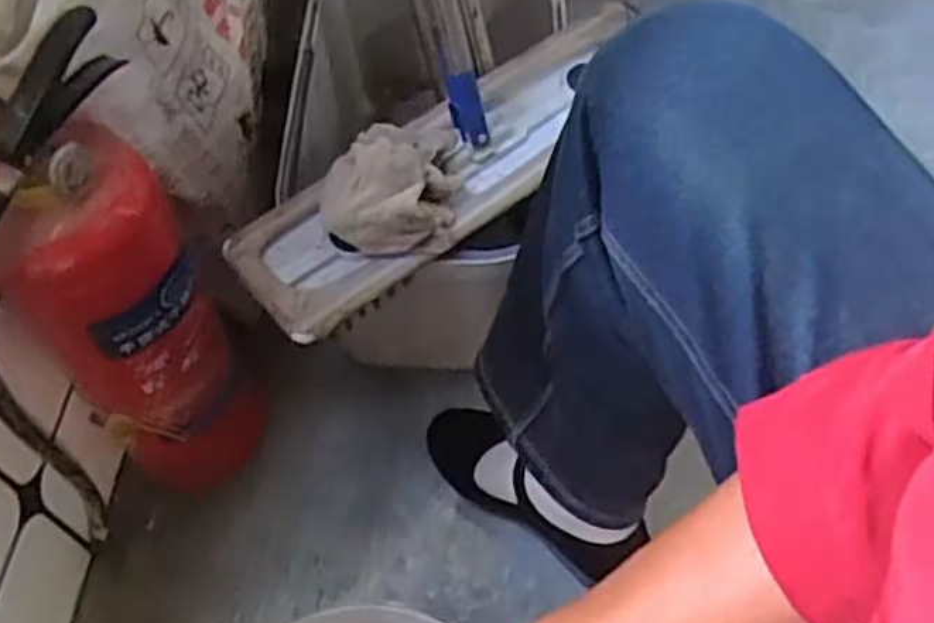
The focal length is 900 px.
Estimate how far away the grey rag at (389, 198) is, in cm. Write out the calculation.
Endpoints: (323, 187), (459, 186)
Real size: about 10.7 cm
Apparent size = sqrt((459 - 323)^2 + (187 - 186)^2) = 136 px
Depth = focal length * real size / apparent size = 900 * 10.7 / 136 = 70.8 cm
